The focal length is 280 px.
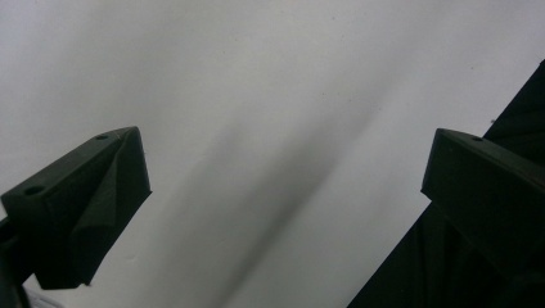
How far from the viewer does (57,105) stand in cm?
12.2

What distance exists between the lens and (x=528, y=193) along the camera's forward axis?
0.197ft

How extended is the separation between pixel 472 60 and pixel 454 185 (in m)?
0.096

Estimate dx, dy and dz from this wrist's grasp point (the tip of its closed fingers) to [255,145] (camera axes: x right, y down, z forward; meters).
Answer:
(-0.013, 0.000, 0.028)

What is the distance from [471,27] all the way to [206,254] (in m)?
0.175

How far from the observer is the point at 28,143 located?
12.3 cm

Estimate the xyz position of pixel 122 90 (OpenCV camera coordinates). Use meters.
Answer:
(-0.067, -0.029, 0.124)

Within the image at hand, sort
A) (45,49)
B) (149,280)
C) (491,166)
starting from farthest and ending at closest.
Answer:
(149,280) → (45,49) → (491,166)

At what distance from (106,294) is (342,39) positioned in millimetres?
172

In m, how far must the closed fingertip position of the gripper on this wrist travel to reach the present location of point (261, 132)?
0.029

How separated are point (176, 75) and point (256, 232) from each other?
8.6cm

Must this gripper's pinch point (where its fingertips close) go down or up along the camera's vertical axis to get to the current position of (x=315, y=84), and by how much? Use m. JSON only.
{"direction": "up", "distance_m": 0.029}

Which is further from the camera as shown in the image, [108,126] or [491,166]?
[108,126]

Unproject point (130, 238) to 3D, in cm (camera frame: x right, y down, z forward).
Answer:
(-7.0, 4.1, 13.7)

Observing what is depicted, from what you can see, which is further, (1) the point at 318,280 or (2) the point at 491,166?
(1) the point at 318,280

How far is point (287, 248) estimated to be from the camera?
0.147 meters

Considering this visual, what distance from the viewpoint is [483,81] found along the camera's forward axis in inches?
5.60

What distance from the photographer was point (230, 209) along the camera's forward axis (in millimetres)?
140

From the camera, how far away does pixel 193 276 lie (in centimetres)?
14.4

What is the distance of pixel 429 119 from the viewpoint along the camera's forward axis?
143mm

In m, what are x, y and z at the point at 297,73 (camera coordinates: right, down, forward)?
(0.012, -0.038, 0.132)

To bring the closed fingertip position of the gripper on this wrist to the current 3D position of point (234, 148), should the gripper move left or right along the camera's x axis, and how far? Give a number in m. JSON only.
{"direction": "left", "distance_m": 0.023}

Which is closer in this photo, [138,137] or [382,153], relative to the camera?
[138,137]

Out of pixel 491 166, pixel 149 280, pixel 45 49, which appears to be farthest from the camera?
pixel 149 280

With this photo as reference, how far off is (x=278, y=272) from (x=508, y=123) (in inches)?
5.76

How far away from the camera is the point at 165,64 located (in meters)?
0.124

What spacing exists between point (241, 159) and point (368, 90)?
0.233 feet
